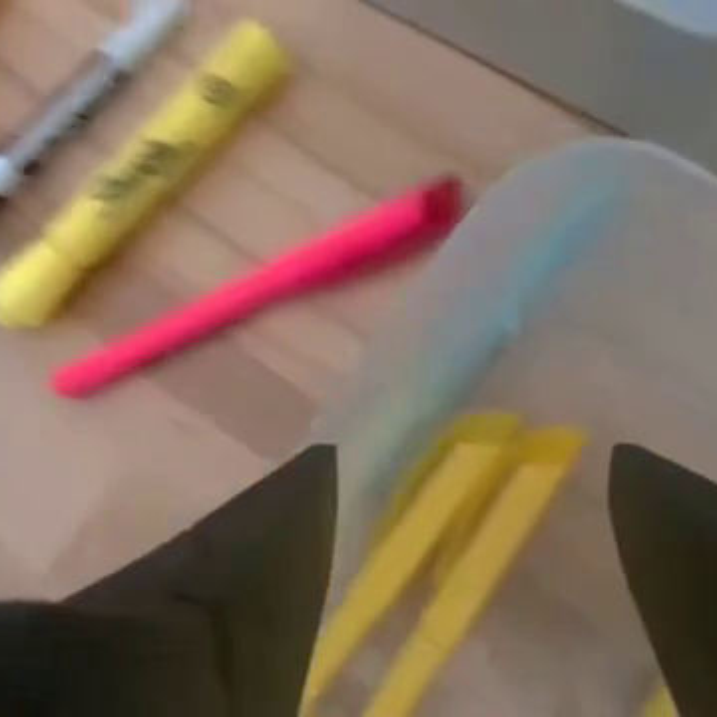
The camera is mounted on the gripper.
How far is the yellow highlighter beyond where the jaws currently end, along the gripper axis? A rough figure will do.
That'd be 11 cm.

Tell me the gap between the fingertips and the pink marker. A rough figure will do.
approx 11 cm

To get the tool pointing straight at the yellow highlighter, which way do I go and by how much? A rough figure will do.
Move the gripper 10 cm left and 4 cm up.

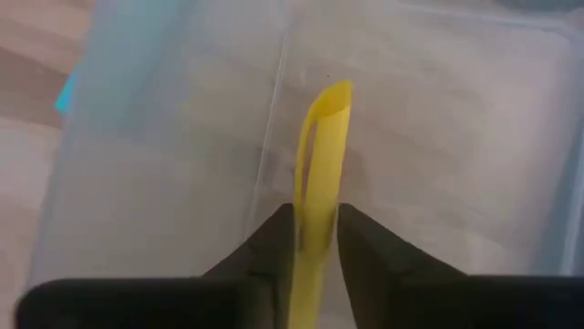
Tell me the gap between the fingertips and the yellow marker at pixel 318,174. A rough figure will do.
approx 2 cm

